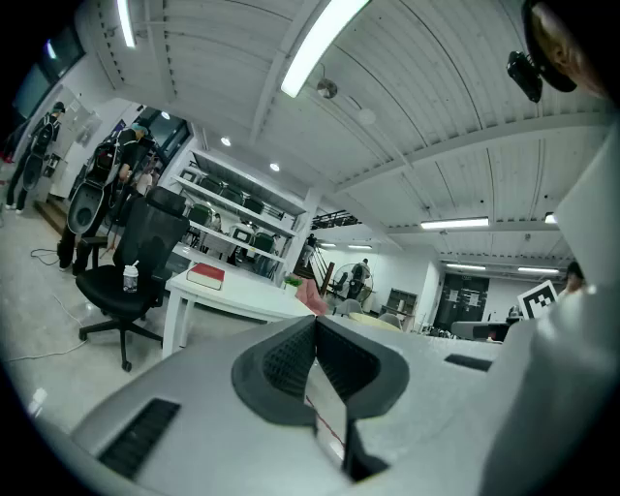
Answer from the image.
Looking at this photo, what's the depth of the spot at pixel (350, 139)? Round it. -> Looks like 2.4 metres.
distance from camera to the spot at pixel (416, 252)? Round it. -> Estimated at 5.5 metres.
Compute the depth of the spot at pixel (273, 243) in camera coordinates. Round it. -> Maybe 2.5 metres.
Say which is nearer to the lens: the spot at pixel (396, 156) or the spot at pixel (378, 176). -> The spot at pixel (396, 156) is nearer.
distance camera the spot at pixel (427, 205)
Round it. -> 3.3 metres from the camera.
